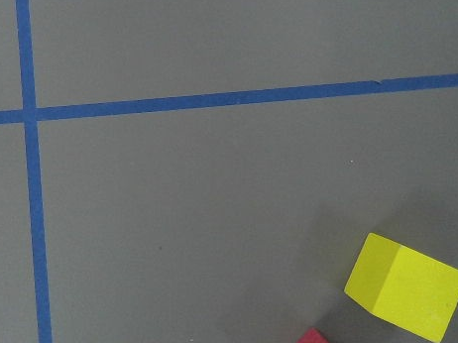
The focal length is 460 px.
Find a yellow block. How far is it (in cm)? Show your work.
Position in the image: (409, 289)
Edge pixels: (389, 321), (420, 253)
Size in pixels = √((420 − 389)² + (321 − 253)²) = 75 px
True size ≈ 4.8 cm
Distance = focal length × true size ÷ size in pixels = 460 × 4.8 ÷ 75 = 29.4 cm
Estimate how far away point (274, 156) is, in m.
0.354
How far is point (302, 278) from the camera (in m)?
0.350
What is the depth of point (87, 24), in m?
0.357
